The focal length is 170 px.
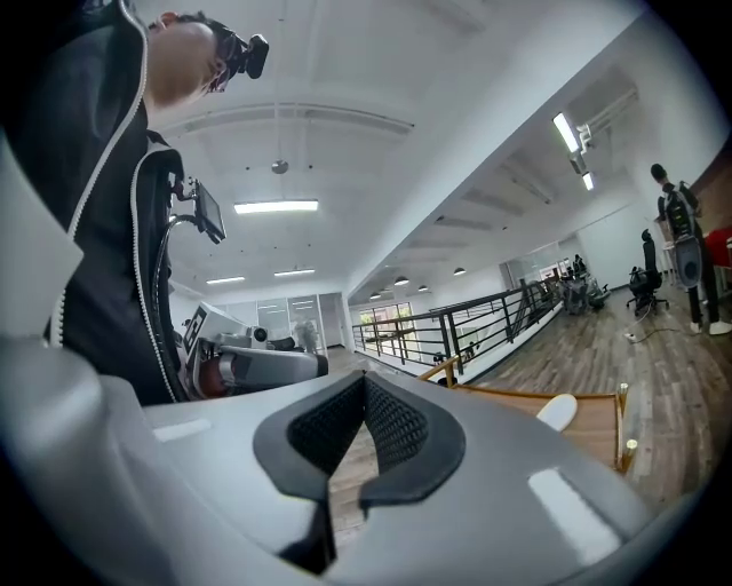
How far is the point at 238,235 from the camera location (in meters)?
3.635

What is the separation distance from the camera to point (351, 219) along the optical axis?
4.119 meters

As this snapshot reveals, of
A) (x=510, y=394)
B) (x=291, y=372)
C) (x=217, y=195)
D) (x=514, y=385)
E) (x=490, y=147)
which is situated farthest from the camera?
(x=217, y=195)

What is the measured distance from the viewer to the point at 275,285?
554.2 centimetres

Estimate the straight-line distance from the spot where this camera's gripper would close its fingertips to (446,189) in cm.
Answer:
203.4

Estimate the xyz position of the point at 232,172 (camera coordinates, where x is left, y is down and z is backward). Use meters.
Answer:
(2.157, -1.790, -2.048)

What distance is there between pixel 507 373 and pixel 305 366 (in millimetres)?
2624

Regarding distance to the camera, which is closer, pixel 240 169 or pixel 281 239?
pixel 240 169

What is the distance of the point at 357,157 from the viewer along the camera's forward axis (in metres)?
2.429

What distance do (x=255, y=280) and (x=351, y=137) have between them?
17.391ft

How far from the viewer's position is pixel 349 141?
83.32 inches

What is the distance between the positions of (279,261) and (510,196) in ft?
24.121

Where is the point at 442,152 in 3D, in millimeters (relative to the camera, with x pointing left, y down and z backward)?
(-833, -1472, -1571)

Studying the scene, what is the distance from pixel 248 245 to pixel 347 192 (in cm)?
314.7

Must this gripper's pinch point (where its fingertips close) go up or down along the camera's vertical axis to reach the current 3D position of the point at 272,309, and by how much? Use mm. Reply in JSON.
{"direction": "down", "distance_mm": 816}

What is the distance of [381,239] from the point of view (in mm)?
3314

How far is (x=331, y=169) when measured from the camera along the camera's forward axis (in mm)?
2598

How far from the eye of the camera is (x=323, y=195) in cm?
315.6

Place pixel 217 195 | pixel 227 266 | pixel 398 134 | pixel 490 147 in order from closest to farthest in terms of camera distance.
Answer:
pixel 490 147 < pixel 398 134 < pixel 217 195 < pixel 227 266

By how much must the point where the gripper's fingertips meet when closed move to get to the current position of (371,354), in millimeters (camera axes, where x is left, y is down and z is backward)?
(-105, 1922, -4550)

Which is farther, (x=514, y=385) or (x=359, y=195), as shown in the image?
(x=359, y=195)

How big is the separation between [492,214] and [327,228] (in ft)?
16.858

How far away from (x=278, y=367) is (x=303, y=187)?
3.472 meters

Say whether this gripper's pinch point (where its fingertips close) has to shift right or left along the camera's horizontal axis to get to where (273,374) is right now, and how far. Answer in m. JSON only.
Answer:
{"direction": "left", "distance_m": 0.064}

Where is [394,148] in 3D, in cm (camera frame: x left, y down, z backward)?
(-42.2, -217.7, -233.1)

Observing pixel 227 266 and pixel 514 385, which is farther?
pixel 227 266

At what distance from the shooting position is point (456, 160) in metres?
1.408
